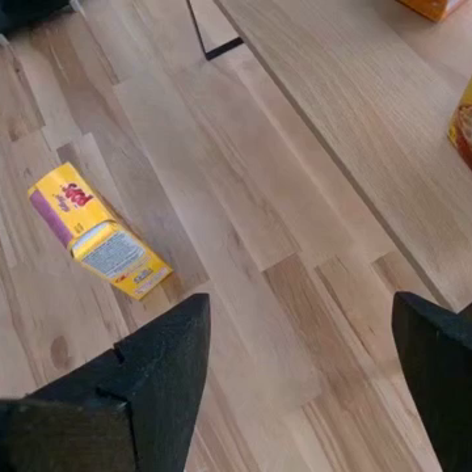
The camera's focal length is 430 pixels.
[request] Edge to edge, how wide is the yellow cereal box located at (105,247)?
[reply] The yellow cereal box located at (105,247) is roughly 1.5 inches across.
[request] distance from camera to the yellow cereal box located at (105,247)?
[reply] In camera coordinates, the yellow cereal box located at (105,247) has a depth of 11.9 inches.
